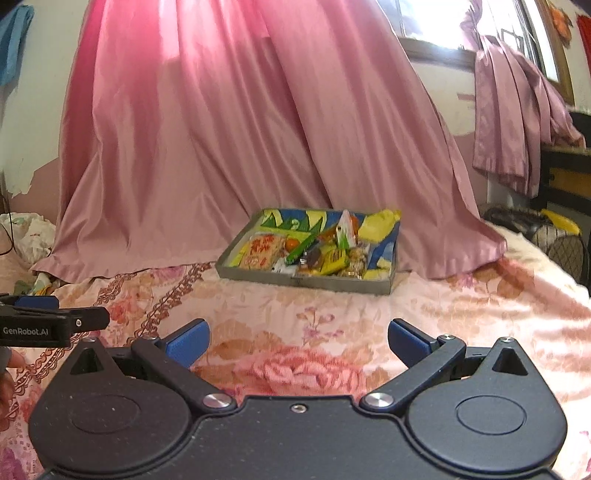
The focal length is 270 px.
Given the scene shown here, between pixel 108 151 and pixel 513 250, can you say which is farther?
pixel 108 151

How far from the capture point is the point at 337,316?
0.396 meters

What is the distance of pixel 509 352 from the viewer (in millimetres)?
69

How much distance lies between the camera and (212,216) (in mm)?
728

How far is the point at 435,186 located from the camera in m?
0.563

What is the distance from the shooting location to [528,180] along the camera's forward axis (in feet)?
1.987

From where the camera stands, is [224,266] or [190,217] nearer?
[224,266]

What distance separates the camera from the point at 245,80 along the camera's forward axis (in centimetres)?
61.0

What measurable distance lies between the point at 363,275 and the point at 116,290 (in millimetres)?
503

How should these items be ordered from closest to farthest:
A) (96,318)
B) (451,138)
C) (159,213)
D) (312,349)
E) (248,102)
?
(96,318) → (312,349) → (451,138) → (248,102) → (159,213)

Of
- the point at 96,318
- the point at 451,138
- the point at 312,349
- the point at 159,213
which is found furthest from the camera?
the point at 159,213

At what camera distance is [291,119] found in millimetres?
646

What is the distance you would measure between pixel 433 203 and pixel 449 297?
0.261m

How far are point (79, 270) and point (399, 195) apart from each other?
82.3 cm

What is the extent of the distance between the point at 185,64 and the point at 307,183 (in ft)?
1.499

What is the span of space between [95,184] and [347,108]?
0.713 metres

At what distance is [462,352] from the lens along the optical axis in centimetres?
7.5

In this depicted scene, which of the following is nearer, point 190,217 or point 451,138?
point 451,138

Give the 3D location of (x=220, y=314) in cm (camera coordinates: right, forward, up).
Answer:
(-12.5, 42.8, -9.8)

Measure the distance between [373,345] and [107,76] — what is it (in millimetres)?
865

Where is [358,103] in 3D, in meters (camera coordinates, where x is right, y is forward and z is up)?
(0.141, 0.563, 0.349)

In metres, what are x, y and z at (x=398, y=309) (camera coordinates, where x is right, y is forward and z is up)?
(0.150, 0.391, -0.084)

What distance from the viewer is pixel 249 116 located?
64.2 cm
